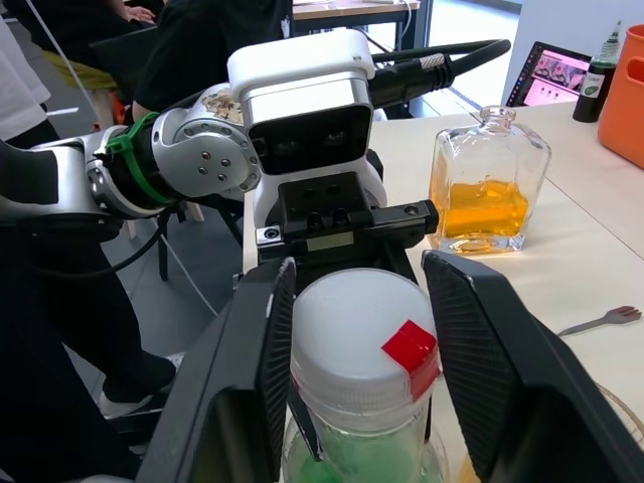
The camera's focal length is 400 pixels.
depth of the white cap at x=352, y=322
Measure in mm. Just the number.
97
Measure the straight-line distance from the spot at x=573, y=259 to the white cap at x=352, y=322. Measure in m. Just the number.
0.383
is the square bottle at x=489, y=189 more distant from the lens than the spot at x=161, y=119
Yes
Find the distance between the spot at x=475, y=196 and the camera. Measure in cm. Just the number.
36.6
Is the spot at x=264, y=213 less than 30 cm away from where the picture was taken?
Yes
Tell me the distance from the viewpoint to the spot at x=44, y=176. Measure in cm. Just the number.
25.6
